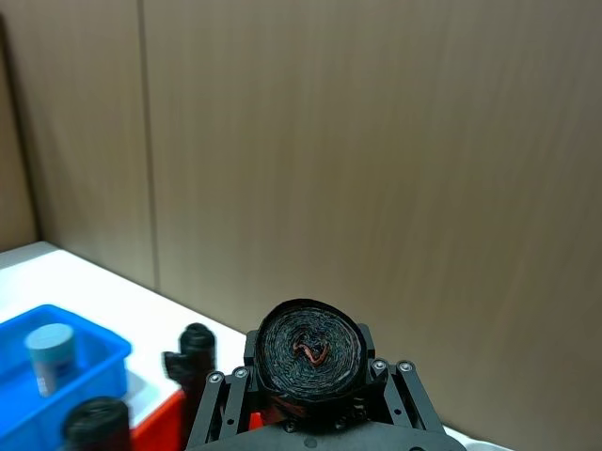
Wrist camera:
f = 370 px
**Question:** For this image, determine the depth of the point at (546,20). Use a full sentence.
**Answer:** The depth of the point at (546,20) is 31.9 cm.

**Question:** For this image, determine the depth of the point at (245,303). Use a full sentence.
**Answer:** The depth of the point at (245,303) is 60.2 cm.

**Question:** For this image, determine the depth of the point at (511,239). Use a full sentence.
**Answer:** The depth of the point at (511,239) is 38.0 cm.

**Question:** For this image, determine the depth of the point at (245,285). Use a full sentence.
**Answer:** The depth of the point at (245,285) is 59.1 cm.

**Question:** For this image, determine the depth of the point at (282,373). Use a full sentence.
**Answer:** The depth of the point at (282,373) is 12.6 cm.

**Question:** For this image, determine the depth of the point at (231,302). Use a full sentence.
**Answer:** The depth of the point at (231,302) is 61.8 cm.

